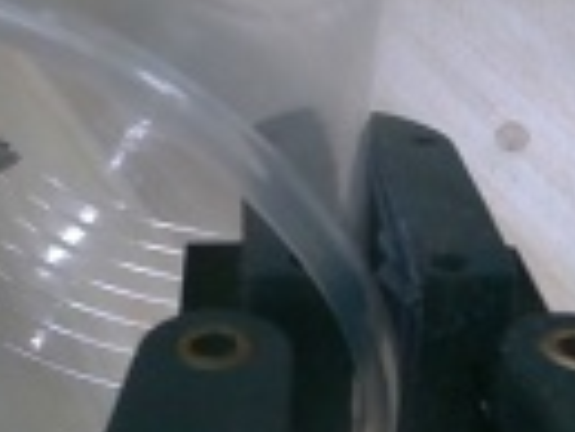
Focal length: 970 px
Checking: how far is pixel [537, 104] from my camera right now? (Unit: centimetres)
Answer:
It's about 18.7 centimetres away.
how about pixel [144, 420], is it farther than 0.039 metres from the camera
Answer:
yes
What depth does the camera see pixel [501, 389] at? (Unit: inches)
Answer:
Depth: 2.9 inches.
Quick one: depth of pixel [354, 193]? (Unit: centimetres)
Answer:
Its depth is about 9.3 centimetres.
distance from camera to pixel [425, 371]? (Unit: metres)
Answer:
The depth is 0.082 metres.
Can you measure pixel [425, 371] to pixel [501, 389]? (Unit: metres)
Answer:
Around 0.009 metres, point to point.
